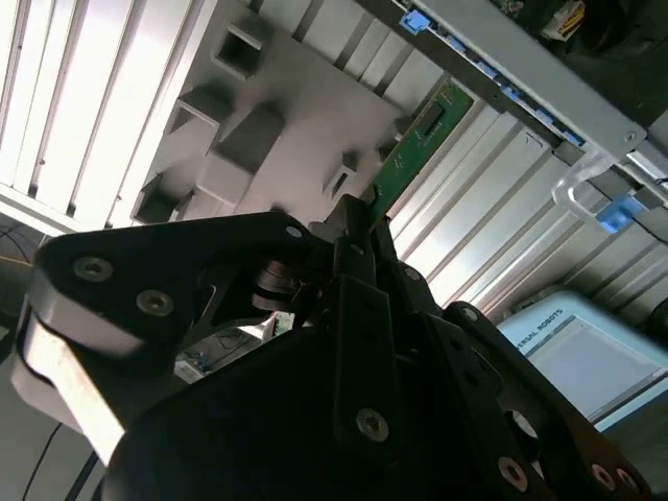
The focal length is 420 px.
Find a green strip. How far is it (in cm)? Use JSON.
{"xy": [428, 133], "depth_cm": 14.5}
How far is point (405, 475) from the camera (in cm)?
6.8
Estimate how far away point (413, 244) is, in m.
0.428
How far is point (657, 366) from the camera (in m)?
0.462
